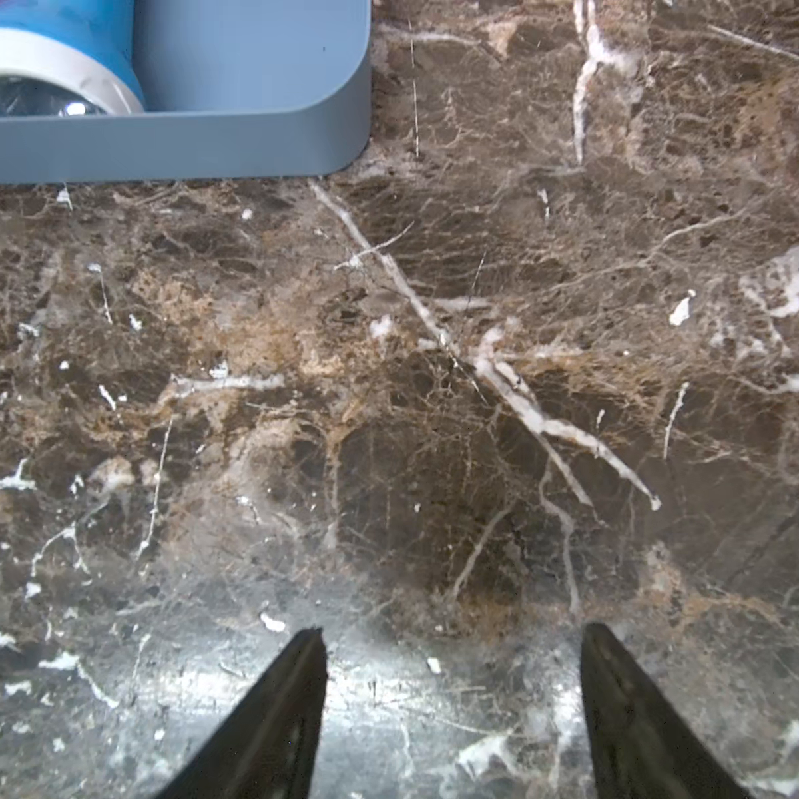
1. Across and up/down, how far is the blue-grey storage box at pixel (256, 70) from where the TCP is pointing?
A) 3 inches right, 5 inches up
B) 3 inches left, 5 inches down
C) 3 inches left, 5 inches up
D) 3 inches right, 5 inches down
C)
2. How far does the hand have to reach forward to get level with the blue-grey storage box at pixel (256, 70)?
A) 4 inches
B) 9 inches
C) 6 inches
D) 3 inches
C)
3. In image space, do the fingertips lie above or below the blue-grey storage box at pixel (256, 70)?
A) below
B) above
A)
